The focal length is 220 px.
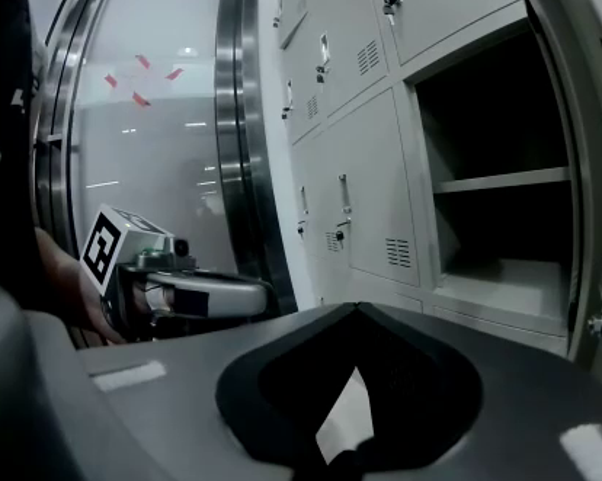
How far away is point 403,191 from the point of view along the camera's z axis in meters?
0.386

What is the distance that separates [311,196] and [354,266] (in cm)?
30.1

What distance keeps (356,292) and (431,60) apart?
61.1 cm

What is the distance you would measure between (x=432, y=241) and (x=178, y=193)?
105.6cm

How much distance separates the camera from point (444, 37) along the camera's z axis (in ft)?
0.680

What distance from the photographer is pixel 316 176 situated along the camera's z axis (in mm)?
718

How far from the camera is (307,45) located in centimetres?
59.3

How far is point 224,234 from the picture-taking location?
42.07 inches

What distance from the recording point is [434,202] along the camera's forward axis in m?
0.354

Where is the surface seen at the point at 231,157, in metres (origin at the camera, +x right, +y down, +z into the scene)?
(-0.337, -0.376, 1.005)

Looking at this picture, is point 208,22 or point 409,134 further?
point 208,22

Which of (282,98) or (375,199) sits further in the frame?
(282,98)

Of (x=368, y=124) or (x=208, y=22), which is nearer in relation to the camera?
(x=368, y=124)

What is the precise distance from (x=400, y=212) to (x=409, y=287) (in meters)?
0.165

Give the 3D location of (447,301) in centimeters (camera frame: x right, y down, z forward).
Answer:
(26.3, 12.5, 34.9)

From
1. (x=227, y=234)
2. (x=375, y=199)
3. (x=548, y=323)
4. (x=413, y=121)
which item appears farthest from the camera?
(x=227, y=234)

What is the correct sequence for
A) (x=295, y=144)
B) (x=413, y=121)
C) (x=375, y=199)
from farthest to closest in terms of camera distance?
(x=295, y=144) → (x=375, y=199) → (x=413, y=121)

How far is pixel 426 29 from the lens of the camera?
228mm

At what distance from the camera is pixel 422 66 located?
0.264 metres

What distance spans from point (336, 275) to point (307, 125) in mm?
524

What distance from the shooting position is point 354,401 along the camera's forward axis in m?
0.738

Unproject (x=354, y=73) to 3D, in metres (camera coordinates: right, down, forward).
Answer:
(0.108, -0.401, 0.426)

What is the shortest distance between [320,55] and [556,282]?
2.721ft
